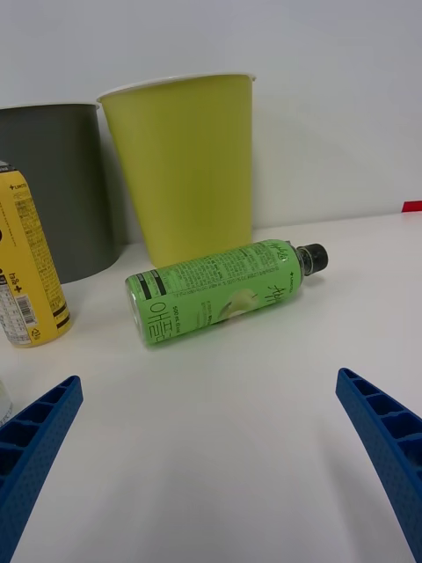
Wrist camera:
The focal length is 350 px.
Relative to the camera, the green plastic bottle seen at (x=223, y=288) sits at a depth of 30.5 cm.
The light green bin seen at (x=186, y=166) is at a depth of 40.9 cm.
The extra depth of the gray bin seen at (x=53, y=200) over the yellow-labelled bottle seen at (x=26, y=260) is 13.2 cm.
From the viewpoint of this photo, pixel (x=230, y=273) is 30.9 cm away.
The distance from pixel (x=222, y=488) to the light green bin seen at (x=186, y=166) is 33.8 cm.
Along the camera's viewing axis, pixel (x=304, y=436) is 20.4 cm out.
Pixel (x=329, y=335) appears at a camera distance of 29.4 cm.
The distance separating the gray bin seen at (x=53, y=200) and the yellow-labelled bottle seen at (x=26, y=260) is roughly 16.3 cm.
